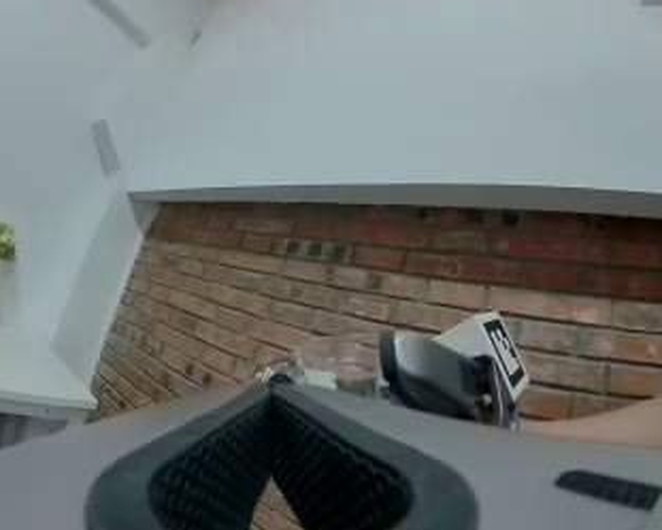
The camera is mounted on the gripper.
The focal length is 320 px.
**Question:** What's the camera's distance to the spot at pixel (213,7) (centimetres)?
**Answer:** 136.4 centimetres.

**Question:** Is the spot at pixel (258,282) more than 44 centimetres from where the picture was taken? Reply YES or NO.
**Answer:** YES.

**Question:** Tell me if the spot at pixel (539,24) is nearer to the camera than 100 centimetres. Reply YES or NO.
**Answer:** YES.

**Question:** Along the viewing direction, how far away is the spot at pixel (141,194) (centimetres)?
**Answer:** 105.1 centimetres.

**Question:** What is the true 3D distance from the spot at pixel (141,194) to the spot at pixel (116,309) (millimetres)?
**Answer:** 469 millimetres.

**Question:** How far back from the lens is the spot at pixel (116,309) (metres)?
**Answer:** 1.083 metres.

